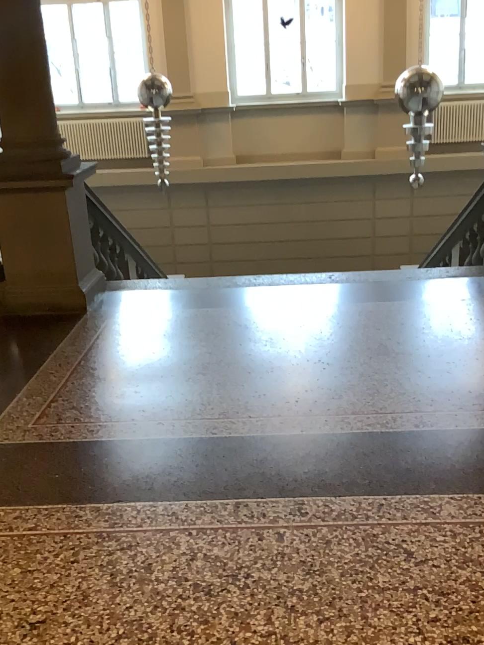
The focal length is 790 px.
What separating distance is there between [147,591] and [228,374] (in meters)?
1.80

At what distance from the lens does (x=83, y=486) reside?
3.01 meters

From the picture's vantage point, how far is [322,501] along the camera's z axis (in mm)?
2805

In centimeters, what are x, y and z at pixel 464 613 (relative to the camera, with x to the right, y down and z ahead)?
(63, 82, 217)

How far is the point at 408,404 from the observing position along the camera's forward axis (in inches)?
141

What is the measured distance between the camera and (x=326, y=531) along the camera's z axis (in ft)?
8.62

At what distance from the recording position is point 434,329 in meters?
4.52

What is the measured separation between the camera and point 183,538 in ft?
8.63

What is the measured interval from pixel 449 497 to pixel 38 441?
1.74m

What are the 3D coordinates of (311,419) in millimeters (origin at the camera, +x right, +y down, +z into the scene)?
(307, 430, 3488)

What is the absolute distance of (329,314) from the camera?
4911 millimetres

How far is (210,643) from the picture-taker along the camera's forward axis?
2.13 m

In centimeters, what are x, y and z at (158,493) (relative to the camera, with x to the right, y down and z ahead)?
(-31, 64, 292)

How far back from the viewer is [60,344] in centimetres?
473
